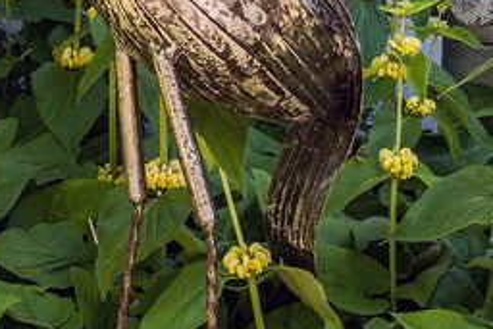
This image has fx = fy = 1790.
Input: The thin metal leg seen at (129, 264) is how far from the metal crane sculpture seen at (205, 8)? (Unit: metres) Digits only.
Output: 0.35
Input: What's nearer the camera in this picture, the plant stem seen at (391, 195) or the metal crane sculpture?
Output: metal crane sculpture
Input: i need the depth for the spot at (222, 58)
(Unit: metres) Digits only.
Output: 2.04
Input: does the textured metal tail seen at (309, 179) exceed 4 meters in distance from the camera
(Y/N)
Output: N
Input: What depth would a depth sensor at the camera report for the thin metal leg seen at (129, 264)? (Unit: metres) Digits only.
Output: 2.17
